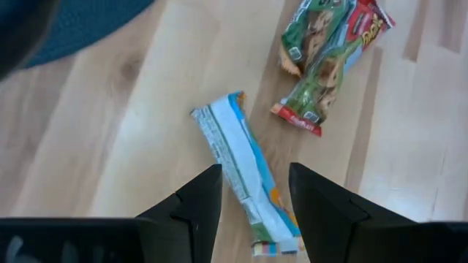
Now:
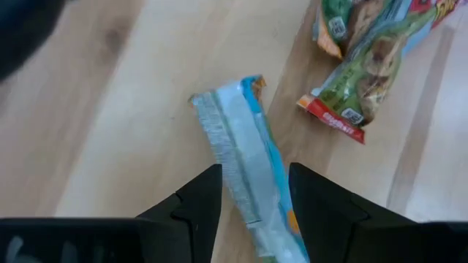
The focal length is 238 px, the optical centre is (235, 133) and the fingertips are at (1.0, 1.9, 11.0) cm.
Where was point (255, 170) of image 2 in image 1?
[243, 161]
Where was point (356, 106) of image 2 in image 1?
[313, 109]
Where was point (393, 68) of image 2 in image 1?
[337, 80]
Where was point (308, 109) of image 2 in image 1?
[279, 114]
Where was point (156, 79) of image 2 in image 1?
[163, 98]
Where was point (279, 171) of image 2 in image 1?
[261, 161]
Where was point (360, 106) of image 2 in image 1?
[316, 109]
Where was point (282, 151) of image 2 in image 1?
[262, 146]
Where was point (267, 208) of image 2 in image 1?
[254, 187]
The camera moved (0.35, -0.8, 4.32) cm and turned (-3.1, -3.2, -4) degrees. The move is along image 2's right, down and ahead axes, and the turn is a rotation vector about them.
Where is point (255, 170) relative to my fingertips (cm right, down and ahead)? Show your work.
Match in image 1: (243, 161)
Lens distortion: small
With the camera's turn undone = (243, 161) rotated by (3.1, 3.2, 4) degrees = (255, 149)
Shift in y = 149 - 170 = -21 px
Pixels from centre = 149 - 133 = 16 px
Depth = (focal length * move down - pixels from centre * move ahead) / shift = (238 * (-0.8) - 16 * 4.32) / (-21) = (-190.4 - 69.12) / (-21) = -259.52 / (-21) = 12.4 cm
Right of the camera = (x - centre x) * depth / focal length = (255 - 235) * 12.4 / 238 = 1.0 cm
Down from the camera = (y - centre y) * depth / focal length = (170 - 133) * 12.4 / 238 = 1.9 cm
From the fingertips = (right, down, depth) - fingertips = (1.0, 1.9, 12.4) - (1.0, 1.9, 11.0) = (0.0, 0.0, 1.4) cm
Between the fingers? maybe
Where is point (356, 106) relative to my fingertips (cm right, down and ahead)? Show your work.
Match in image 1: (313, 109)
Lens distortion: small
With the camera's turn undone = (313, 109) rotated by (3.1, 3.2, 4) degrees = (331, 101)
Shift in x = 331 - 356 = -25 px
Pixels from centre = 331 - 235 = 96 px
Depth = (focal length * move right - pixels from centre * move ahead) / shift = (238 * 0.35 - 96 * 4.32) / (-25) = (83.3 - 414.72) / (-25) = -331.42 / (-25) = 13.3 cm
Right of the camera = (x - centre x) * depth / focal length = (356 - 235) * 13.3 / 238 = 6.8 cm
Down from the camera = (y - centre y) * depth / focal length = (106 - 133) * 13.3 / 238 = -1.5 cm
From the fingertips = (right, down, depth) - fingertips = (6.8, -1.5, 13.3) - (1.0, 1.9, 11.0) = (5.8, -3.4, 2.3) cm
Between the fingers? no
